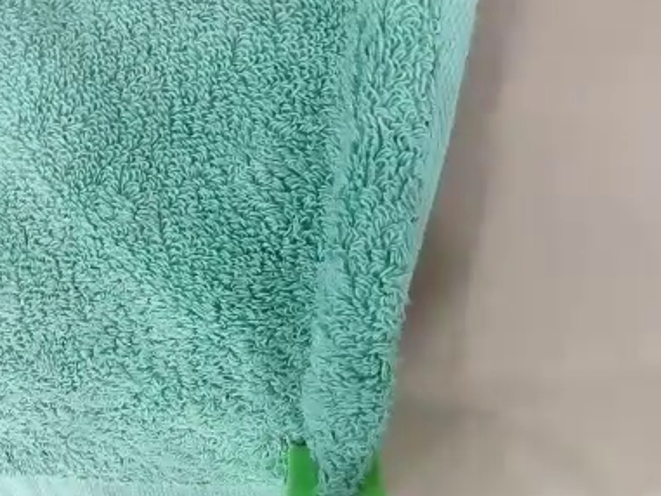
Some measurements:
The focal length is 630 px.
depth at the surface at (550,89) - 0.12 m
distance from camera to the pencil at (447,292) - Not in this picture
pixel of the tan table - (651,236)
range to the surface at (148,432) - 0.15 m
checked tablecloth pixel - Not in the image
